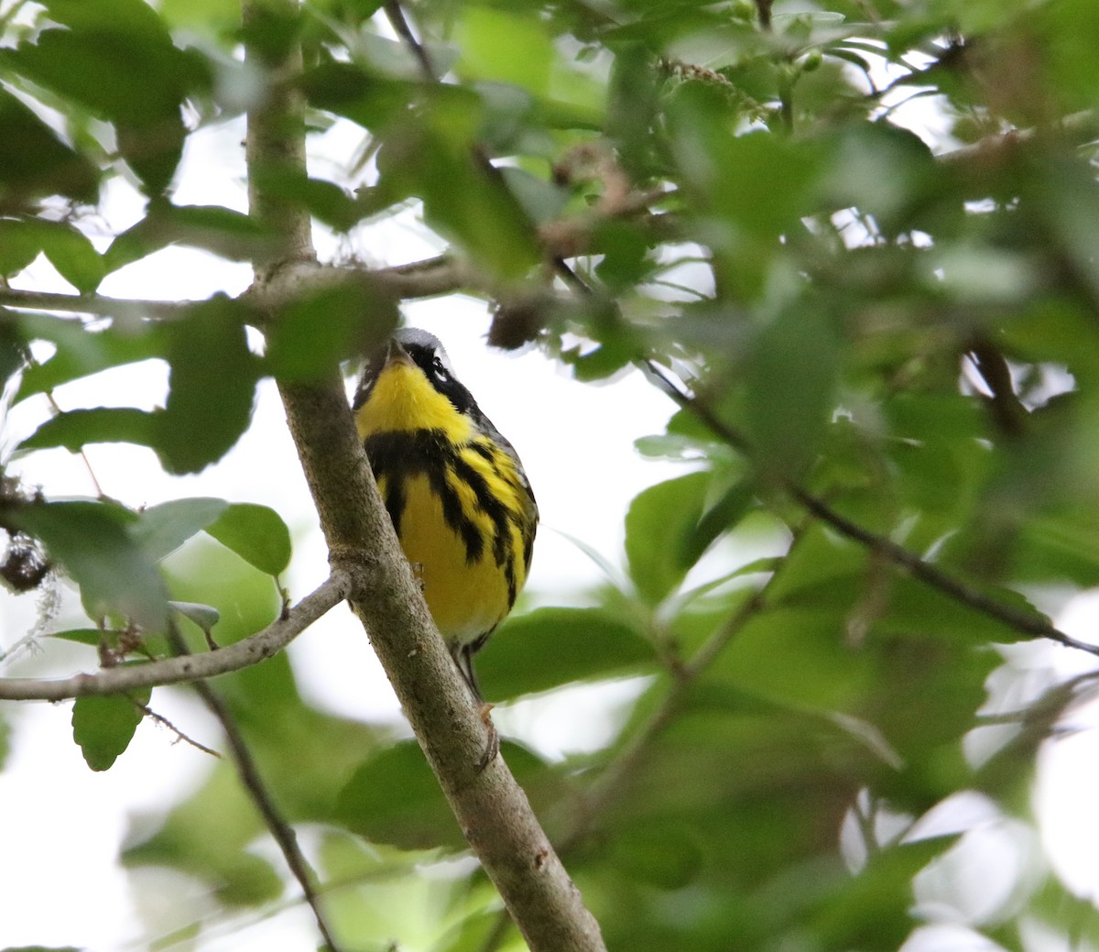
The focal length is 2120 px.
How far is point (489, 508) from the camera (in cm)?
69.0
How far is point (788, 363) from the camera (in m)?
0.297
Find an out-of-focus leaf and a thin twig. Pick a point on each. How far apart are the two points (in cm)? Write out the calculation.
Out-of-focus leaf: at (412, 798), depth ≈ 53.5 cm
Thin twig: at (658, 721), depth ≈ 53.5 cm
Difference across the image ≈ 6.5 cm
Depth difference = 53.5 - 53.5 = 0.0 cm
Straight-line distance = √(difference across the image² + depth difference²) = √(6.5² + 0.0²) = 6.5 cm
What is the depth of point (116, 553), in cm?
32.6
